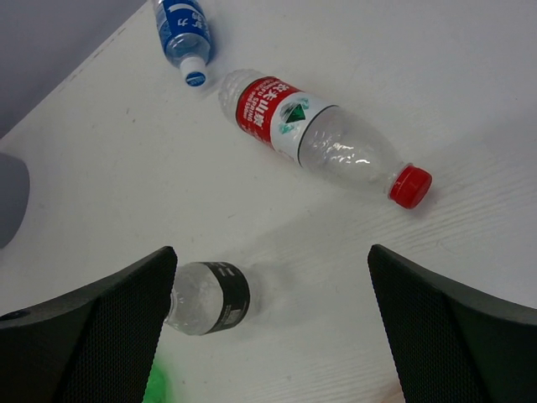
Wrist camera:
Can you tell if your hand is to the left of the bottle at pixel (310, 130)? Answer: Yep
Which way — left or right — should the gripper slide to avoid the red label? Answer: Right
